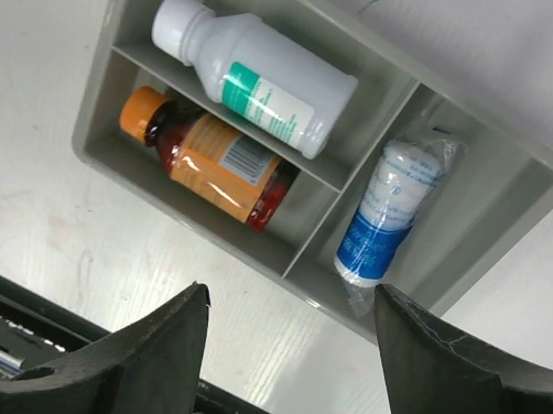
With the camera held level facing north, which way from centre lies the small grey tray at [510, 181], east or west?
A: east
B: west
A
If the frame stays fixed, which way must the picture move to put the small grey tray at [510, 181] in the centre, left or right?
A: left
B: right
A
